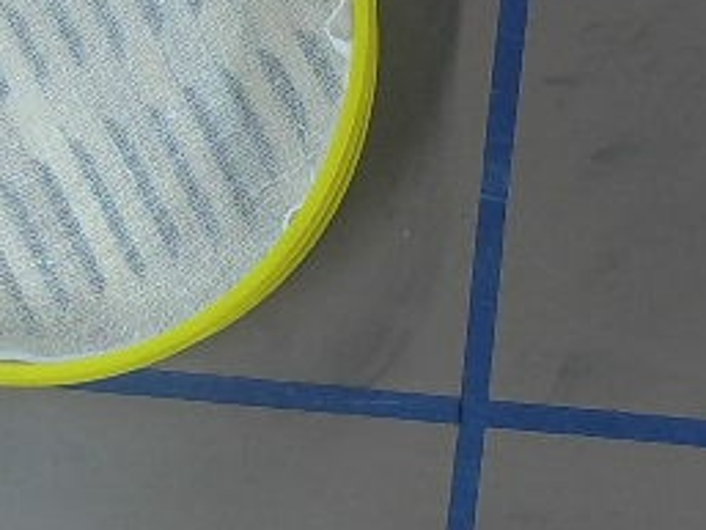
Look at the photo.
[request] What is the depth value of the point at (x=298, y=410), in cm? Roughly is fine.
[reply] 46 centimeters
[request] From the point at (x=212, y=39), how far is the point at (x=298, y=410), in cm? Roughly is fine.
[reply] 13 centimeters
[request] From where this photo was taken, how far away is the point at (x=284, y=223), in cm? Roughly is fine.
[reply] 43 centimeters
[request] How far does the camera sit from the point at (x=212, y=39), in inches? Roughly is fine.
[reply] 17 inches
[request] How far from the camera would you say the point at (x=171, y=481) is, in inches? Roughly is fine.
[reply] 18 inches
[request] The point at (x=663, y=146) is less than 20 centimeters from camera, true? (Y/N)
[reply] N
